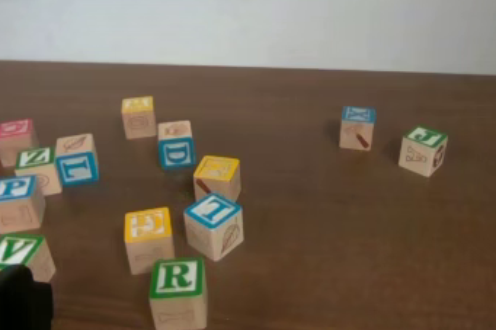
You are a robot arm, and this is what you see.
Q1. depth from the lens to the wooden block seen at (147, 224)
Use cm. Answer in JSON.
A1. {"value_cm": 32.0}

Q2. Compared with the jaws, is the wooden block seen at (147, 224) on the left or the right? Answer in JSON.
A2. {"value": "left"}

